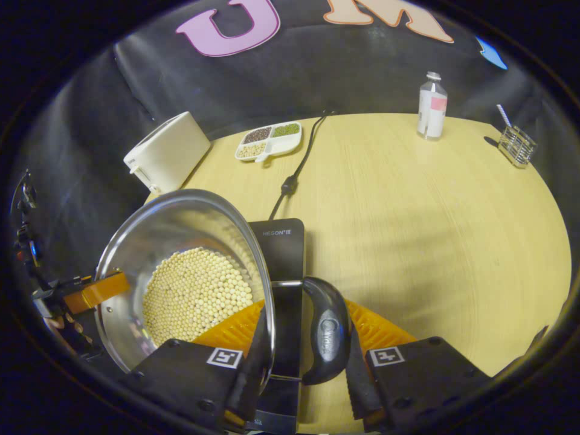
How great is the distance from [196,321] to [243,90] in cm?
60.0

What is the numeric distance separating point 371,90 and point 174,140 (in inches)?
20.85

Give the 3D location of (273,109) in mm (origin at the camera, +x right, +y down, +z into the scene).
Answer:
(-52, -362, 488)

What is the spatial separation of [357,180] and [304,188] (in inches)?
3.61

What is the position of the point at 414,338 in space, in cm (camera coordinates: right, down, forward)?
(6.3, 7.1, 6.6)

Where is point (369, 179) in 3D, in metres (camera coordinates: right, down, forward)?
(0.131, -0.073, 0.299)

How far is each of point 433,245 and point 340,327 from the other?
0.199 metres

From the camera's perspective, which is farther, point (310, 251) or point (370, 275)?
point (310, 251)

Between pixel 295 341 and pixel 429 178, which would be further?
pixel 429 178

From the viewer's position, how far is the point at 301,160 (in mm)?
372

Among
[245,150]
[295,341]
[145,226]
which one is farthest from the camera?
[245,150]

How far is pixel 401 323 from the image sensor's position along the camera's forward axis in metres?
0.157

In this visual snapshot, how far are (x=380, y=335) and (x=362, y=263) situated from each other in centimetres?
14.8

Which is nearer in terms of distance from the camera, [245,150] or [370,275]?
[370,275]

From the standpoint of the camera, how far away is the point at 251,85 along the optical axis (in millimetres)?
414

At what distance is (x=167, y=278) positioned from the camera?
0.684ft

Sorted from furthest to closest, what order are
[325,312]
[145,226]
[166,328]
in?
[145,226], [166,328], [325,312]

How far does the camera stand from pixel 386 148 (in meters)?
0.337

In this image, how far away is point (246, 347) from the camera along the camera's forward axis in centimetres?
7.3

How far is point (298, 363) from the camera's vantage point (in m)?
0.121

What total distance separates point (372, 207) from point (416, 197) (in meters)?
0.078

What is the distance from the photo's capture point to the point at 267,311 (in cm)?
10.3

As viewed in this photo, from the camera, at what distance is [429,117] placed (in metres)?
0.275
